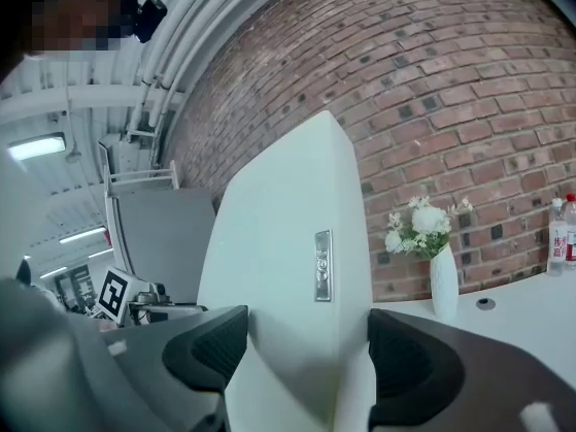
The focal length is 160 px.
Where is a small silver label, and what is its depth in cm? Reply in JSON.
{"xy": [323, 267], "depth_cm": 7.3}
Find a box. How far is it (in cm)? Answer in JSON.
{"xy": [293, 306], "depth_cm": 7.6}
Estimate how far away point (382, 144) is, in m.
0.401
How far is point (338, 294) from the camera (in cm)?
6.5
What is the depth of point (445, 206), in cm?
35.5
